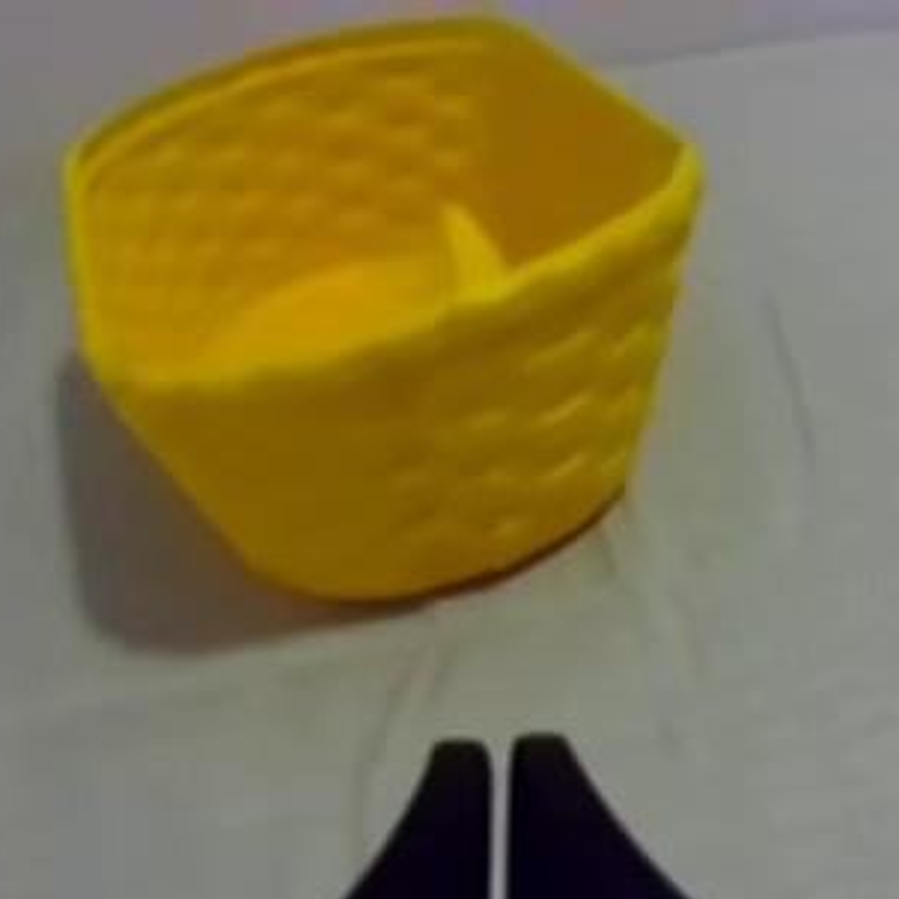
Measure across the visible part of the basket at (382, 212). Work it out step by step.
Physical size ≈ 17.6 cm
Edges: (83, 348), (677, 275)
Size in pixels = √((677 - 83)² + (348 - 275)²) = 598 px
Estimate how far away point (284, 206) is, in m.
0.47
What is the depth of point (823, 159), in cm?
55.2
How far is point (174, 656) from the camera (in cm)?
37.5
